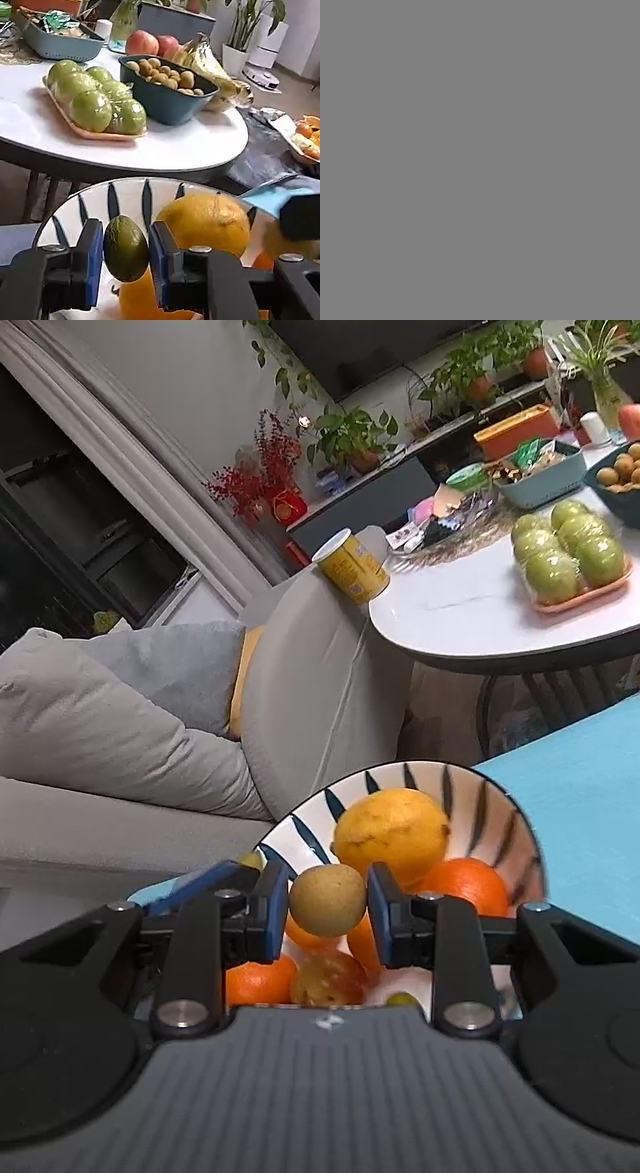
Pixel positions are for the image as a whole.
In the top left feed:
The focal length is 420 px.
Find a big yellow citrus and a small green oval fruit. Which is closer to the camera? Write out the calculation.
Big yellow citrus: pixel (206, 223), depth ≈ 20.3 cm
Small green oval fruit: pixel (125, 248), depth ≈ 14.6 cm
Depths: 14.6 < 20.3
Closer to the camera: small green oval fruit
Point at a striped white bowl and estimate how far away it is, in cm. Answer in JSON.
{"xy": [116, 200], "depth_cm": 23.0}
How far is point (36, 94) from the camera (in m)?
0.69
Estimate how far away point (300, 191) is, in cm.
38.9
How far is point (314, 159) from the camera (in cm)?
101.9
